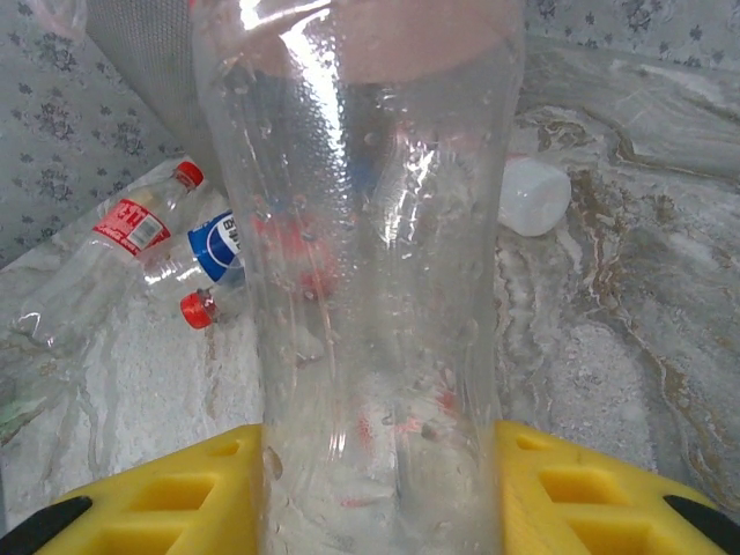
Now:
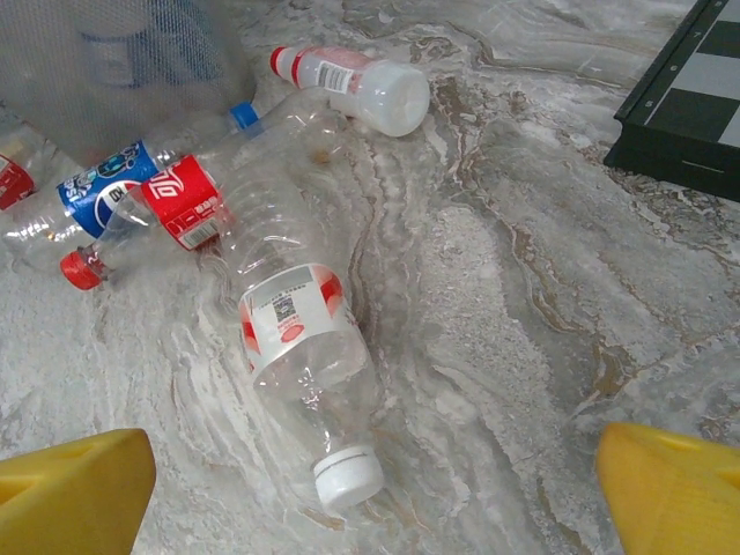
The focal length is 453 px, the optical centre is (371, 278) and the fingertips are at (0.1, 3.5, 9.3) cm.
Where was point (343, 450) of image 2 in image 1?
out of view
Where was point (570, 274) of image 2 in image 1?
[737, 434]
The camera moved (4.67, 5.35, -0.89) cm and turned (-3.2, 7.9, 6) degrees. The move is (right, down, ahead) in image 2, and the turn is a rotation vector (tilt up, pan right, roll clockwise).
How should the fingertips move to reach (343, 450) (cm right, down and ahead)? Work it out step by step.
Same point in image 1: out of view, so can't triangulate
Depth ≈ 21.4 cm
Right of the camera = (x − centre x) × depth / focal length = (343 − 371) × 21.4 / 453 = -1.3 cm
Down from the camera = (y − centre y) × depth / focal length = (450 − 278) × 21.4 / 453 = 8.1 cm
From the fingertips = (right, down, depth) − fingertips = (-1.3, 8.1, 21.4) − (0.1, 3.5, 9.3) = (-1.4, 4.6, 12.1) cm
Is that point where the fingertips would close? no
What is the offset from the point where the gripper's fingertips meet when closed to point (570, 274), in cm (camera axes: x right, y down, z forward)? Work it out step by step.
Same point in image 1: (737, 434)
Lens distortion: small
With the camera's turn undone = (737, 434) rotated by (3.2, -7.9, -6) degrees = (650, 362)
Parallax in y = 362 − 274 = 88 px
Pixels from centre = 362 − 278 = 84 px
Depth = (focal length × move down − pixels from centre × move ahead) / parallax = (453 × 5.35 − 84 × (-0.89)) / 88 = (2423.55 − (-74.76)) / 88 = 2498.31 / 88 = 28.4 cm
Right of the camera = (x − centre x) × depth / focal length = (570 − 371) × 28.4 / 453 = 12.5 cm
Down from the camera = (y − centre y) × depth / focal length = (274 − 278) × 28.4 / 453 = -0.3 cm
From the fingertips = (right, down, depth) − fingertips = (12.5, -0.3, 28.4) − (0.1, 3.5, 9.3) = (12.4, -3.8, 19.1) cm
Is that point where the fingertips would close? no
